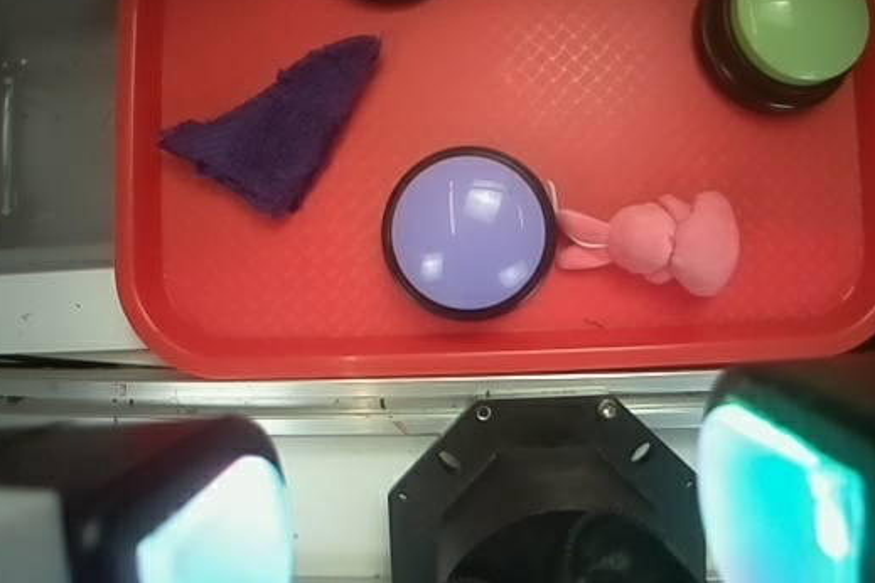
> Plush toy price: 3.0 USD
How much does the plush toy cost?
The plush toy costs 3.0 USD.
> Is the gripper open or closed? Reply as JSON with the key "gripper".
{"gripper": "open"}
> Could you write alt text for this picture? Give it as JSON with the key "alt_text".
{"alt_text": "A red tray seen from above, holding a dark purple cloth, round domed buttons and a pink plush toy with long ears, with a gripper in the foreground."}
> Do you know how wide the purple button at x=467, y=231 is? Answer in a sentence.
I'd say 3.2 inches.
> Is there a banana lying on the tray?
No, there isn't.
